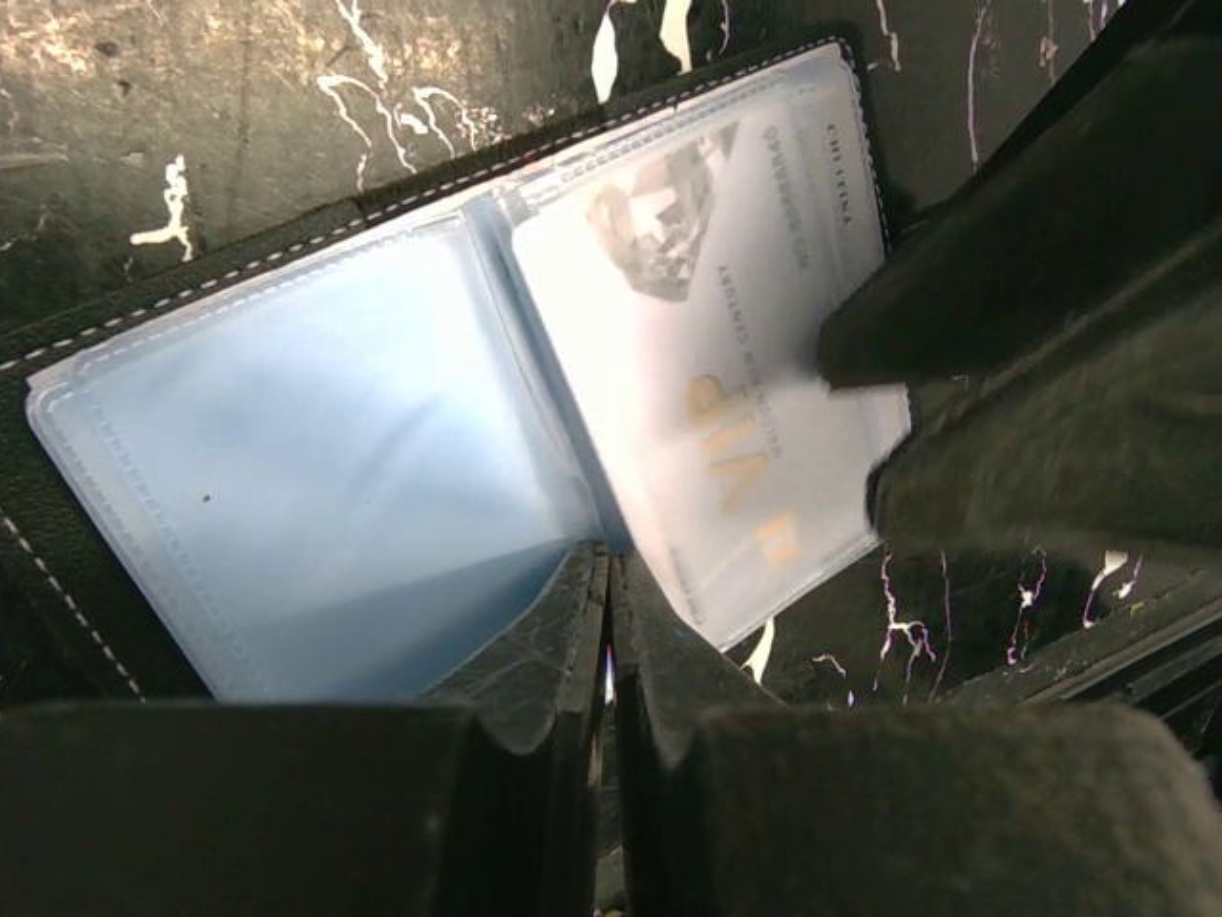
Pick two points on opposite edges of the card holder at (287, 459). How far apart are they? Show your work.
Physical size ~ 12.7 cm
Opposite edges: (40, 605), (821, 318)
Size in pixels = sqrt((821 - 40)**2 + (605 - 318)**2) = 832 px
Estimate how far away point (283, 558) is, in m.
0.115
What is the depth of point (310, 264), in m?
0.110
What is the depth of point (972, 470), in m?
0.102
